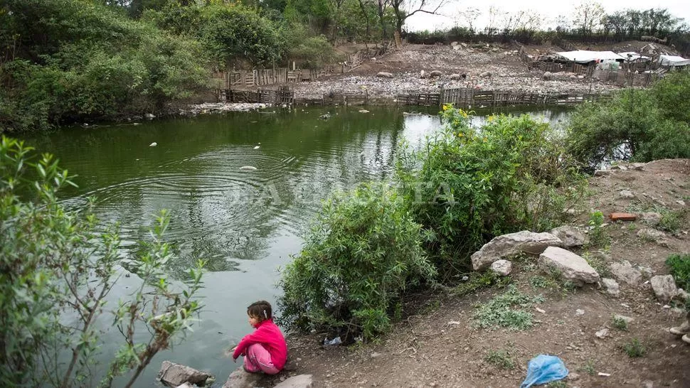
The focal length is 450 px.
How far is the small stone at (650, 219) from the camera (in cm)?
693.0
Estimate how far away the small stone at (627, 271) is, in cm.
553.5
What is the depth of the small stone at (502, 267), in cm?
587.1
